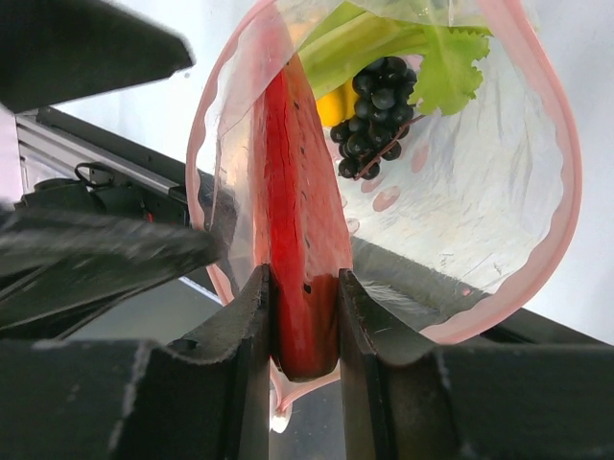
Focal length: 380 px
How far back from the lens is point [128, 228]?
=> around 10.5cm
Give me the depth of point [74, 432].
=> around 3.0cm
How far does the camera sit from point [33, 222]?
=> around 9.3cm
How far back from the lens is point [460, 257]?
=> around 36.0cm
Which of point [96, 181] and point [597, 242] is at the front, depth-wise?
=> point [597, 242]
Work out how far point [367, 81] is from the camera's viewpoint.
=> around 26.8cm
